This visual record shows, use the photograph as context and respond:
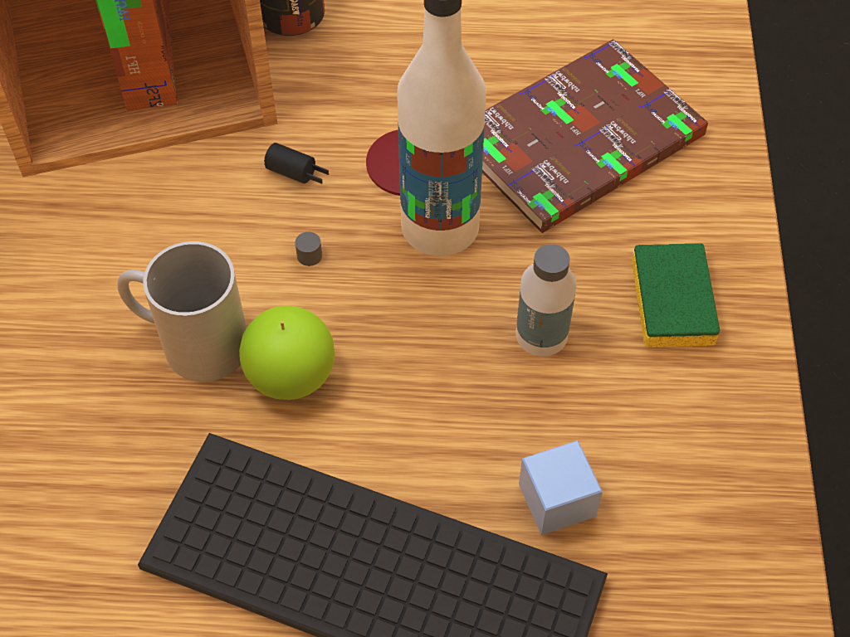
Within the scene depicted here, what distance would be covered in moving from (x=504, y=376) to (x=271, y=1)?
1.612 ft

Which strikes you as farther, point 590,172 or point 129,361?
point 590,172

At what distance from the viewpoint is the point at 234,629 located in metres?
1.027

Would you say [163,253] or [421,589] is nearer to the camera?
[421,589]

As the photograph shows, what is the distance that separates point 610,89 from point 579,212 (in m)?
0.153

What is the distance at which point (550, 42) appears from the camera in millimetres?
1388

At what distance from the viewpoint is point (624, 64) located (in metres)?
1.344

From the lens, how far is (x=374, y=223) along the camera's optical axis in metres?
1.253

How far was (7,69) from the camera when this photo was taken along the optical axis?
125.2cm

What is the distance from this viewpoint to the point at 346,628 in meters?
1.013

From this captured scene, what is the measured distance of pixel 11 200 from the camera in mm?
1270

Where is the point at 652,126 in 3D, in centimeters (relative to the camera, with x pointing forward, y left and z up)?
(129.6, -22.9, 19.3)

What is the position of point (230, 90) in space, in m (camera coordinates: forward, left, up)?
(1.332, 0.201, 0.236)

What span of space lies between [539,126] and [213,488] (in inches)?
19.50

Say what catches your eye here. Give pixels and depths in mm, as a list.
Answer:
- cylinder [308, 249]: 1208 mm
- sponge [675, 295]: 1175 mm

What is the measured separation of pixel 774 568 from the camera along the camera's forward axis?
1.054 metres

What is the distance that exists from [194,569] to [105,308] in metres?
0.286
